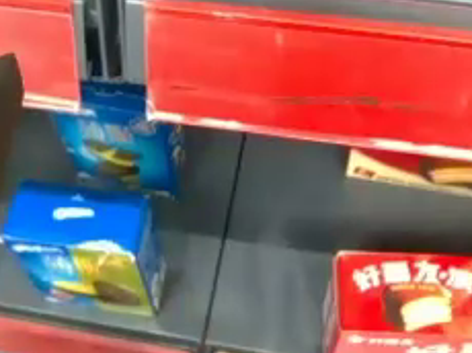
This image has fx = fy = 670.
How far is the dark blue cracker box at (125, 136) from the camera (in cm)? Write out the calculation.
True size ≈ 9.2 cm
Edges: (61, 130), (181, 142)
Size in pixels = √((181 - 61)² + (142 - 130)²) = 121 px
Depth = focal length · true size / size in pixels = 670 · 9.2 / 121 = 50.9 cm
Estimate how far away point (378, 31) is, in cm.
18.8
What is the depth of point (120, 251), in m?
0.430
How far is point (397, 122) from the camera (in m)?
0.199
